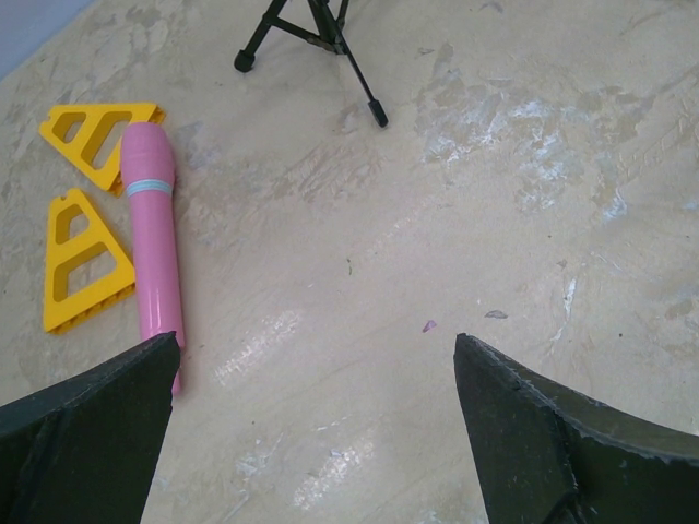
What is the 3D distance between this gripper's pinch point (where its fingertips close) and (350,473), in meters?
0.206

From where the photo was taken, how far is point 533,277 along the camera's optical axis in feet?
1.082

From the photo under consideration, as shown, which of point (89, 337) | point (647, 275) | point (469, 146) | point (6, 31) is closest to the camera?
point (647, 275)

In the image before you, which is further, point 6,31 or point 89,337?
point 6,31

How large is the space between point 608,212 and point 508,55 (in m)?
0.157

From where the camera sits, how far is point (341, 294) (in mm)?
358

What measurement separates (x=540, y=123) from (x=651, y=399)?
20.9 centimetres

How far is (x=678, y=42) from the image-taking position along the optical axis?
36.0 cm

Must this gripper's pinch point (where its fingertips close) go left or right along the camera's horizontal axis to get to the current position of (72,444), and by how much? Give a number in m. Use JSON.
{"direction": "left", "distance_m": 0.041}

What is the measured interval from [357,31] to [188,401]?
355 mm

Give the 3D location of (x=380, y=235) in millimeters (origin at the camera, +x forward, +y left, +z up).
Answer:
(366, -24, 21)

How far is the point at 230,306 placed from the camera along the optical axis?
1.232 feet

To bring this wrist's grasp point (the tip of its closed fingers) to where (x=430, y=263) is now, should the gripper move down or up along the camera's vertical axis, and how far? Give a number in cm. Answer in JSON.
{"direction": "up", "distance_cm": 2.4}

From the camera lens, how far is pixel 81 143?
1.469ft

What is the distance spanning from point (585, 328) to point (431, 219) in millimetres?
130

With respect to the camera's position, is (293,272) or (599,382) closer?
(599,382)

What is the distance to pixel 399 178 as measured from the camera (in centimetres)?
37.7

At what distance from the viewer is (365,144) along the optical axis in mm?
394

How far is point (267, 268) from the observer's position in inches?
14.89

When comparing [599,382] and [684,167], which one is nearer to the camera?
[599,382]

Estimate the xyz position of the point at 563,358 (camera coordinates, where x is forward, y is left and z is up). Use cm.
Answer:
(30.9, -14.0, -6.4)

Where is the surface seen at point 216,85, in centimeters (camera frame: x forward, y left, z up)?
(45.2, 12.9, 17.1)

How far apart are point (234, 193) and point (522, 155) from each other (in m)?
0.239

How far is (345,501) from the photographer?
0.312m

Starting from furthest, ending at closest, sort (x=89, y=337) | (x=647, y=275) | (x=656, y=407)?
1. (x=89, y=337)
2. (x=647, y=275)
3. (x=656, y=407)

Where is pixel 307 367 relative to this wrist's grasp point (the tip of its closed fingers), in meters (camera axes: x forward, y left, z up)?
(0.198, 0.021, -0.052)

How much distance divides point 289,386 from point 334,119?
0.747 ft
